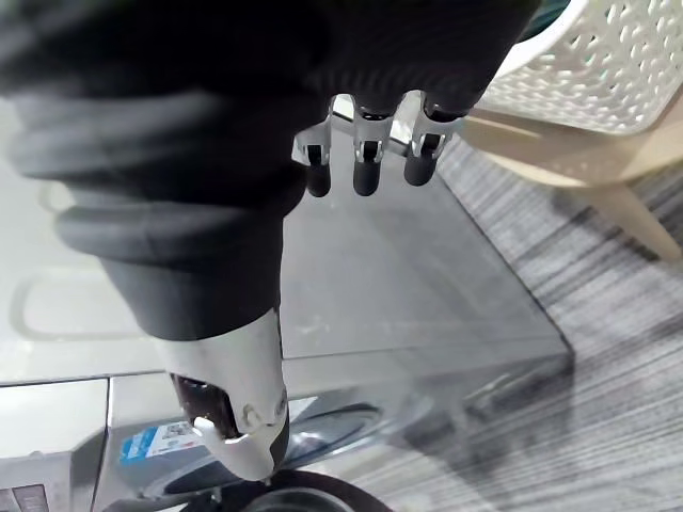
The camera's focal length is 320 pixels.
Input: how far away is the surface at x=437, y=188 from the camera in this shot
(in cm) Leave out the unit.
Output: 75.5
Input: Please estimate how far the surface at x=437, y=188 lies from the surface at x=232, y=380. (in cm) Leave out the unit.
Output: 76.3
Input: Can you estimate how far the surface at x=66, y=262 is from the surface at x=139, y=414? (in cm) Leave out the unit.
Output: 12.0
